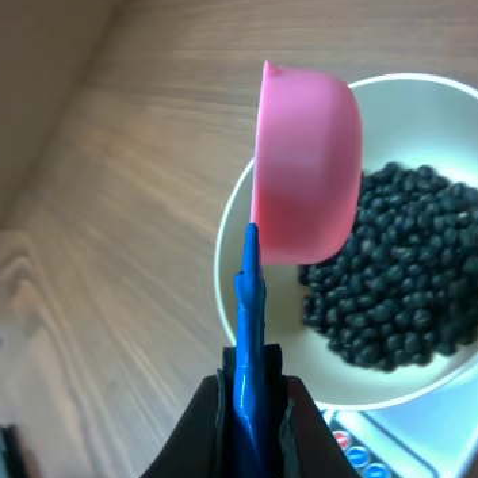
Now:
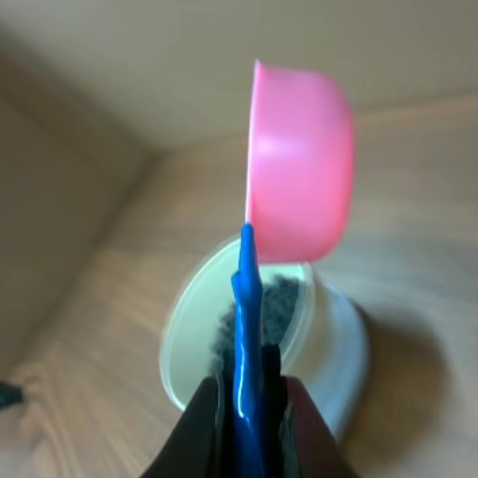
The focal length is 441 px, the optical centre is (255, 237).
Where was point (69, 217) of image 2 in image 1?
[40, 47]
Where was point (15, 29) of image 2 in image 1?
out of view
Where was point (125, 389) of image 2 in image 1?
[135, 280]
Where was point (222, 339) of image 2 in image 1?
hidden
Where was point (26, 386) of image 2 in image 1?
[13, 258]
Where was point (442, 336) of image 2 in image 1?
out of view
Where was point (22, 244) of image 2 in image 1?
out of view
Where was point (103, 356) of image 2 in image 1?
[103, 233]
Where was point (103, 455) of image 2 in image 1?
[115, 359]
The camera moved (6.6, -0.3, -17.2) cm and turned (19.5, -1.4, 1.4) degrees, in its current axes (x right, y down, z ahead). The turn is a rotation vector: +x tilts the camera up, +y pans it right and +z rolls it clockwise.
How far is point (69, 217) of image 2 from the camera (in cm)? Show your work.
Same point in image 1: (40, 47)
Lens distortion: small
Corrected for the turn = (40, 47) rotated by (-19.5, 1.4, -1.4) degrees = (67, 213)
Parallax in y = 213 − 217 = -4 px, too small to triangulate
Depth by eye ≈ 101.4 cm
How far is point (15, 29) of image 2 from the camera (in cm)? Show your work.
Same point in image 1: out of view, so can't triangulate
Depth by eye ≈ 86.2 cm
